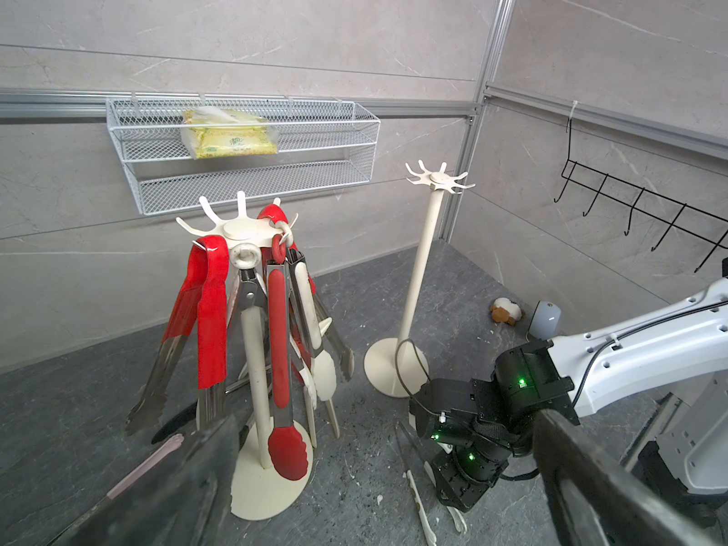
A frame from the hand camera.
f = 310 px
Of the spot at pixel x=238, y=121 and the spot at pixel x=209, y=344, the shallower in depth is the spot at pixel x=209, y=344.
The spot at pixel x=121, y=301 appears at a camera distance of 67.1 centimetres.
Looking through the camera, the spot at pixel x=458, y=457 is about 39.9 centimetres away.
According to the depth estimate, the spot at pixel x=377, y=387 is 61.9 centimetres from the camera.
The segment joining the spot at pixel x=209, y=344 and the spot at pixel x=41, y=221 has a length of 51.0 centimetres.
